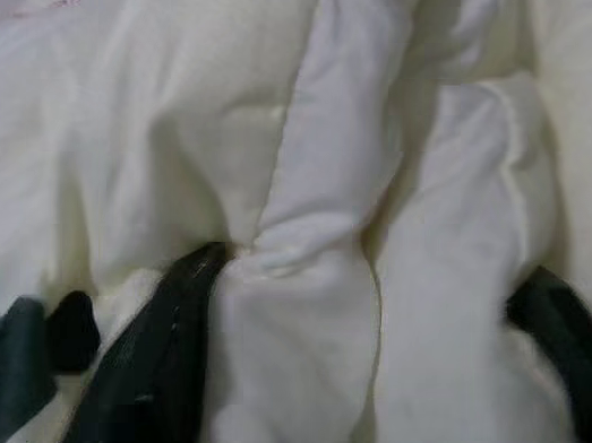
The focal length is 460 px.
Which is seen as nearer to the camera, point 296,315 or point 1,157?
point 296,315

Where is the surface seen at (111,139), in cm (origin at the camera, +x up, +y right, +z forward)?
(1.8, -4.0, 10.0)

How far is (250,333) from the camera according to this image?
0.283 ft

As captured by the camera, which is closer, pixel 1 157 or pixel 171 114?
pixel 171 114

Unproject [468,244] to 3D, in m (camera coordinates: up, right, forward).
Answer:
(-0.004, 0.034, 0.089)

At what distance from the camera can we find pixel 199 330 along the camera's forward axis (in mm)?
88

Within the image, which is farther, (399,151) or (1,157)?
(1,157)

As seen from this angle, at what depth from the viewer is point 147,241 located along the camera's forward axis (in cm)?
10.1

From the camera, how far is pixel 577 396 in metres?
0.07

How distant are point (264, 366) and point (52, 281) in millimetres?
59

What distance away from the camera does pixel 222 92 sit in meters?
0.09

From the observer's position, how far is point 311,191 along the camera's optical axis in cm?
9.1

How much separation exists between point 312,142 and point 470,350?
0.159 ft

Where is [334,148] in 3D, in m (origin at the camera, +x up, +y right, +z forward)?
(0.015, 0.008, 0.089)

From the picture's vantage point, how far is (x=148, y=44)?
0.10 m

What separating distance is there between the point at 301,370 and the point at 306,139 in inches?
1.76

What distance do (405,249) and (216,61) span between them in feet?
0.18

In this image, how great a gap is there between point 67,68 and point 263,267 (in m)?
0.09

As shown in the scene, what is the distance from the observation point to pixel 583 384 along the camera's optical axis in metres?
0.07

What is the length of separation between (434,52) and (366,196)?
1.57 inches

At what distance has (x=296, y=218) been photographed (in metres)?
0.09
